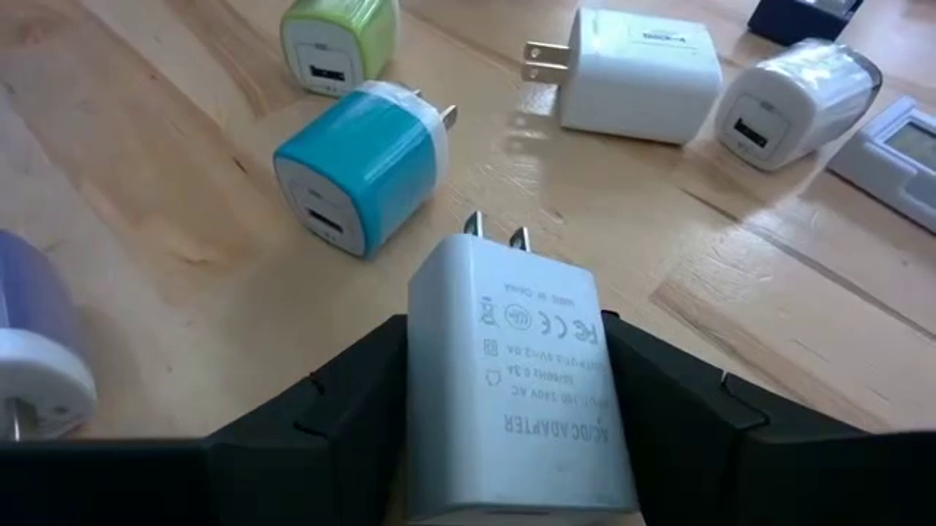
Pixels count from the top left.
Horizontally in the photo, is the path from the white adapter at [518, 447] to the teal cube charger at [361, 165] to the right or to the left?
Left

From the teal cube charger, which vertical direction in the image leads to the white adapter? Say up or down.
Down

